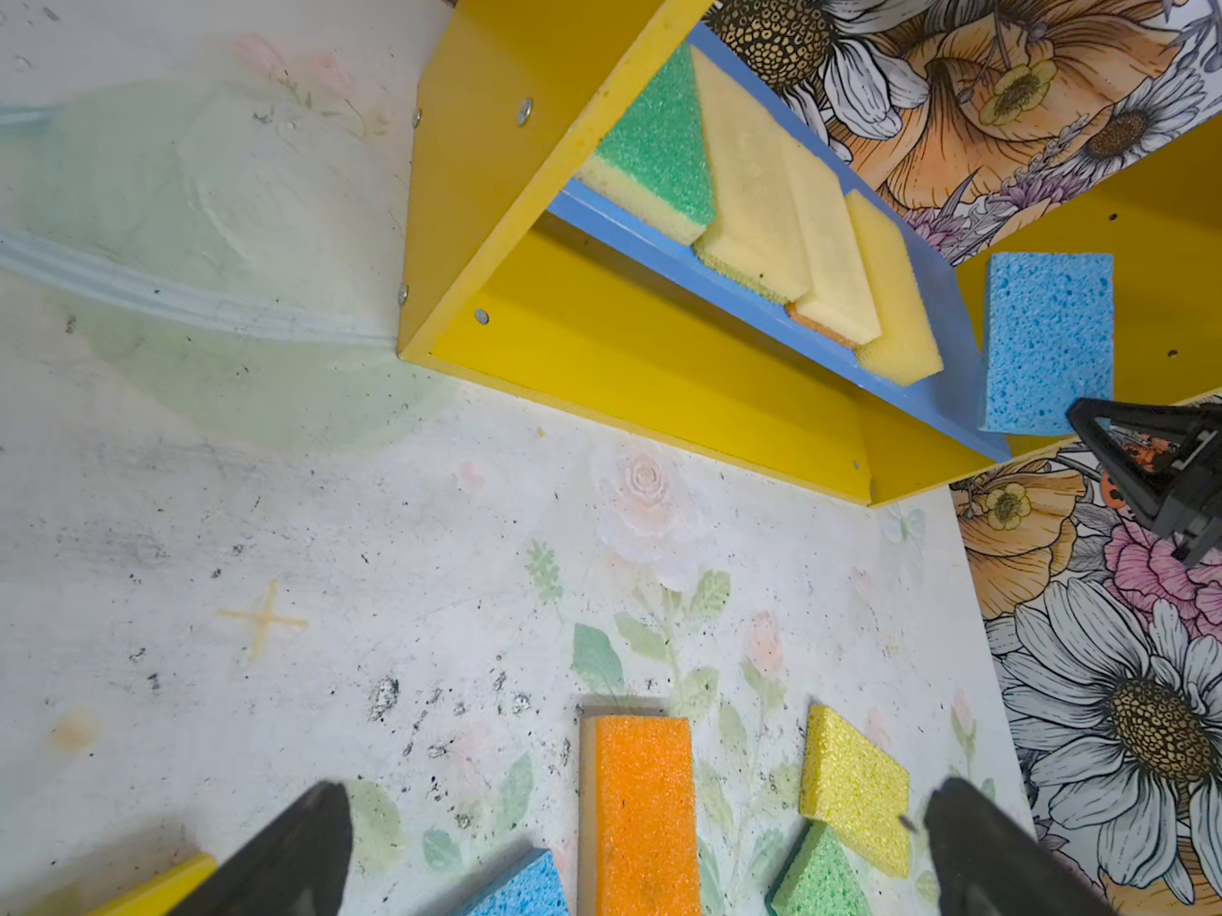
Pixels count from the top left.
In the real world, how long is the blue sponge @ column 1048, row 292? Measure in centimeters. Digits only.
12.1
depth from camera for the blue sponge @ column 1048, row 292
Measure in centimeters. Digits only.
40.7
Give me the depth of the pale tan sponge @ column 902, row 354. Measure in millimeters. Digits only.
372
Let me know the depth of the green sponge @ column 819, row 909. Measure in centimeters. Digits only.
38.1
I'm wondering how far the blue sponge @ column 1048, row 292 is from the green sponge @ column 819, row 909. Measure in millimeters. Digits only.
413
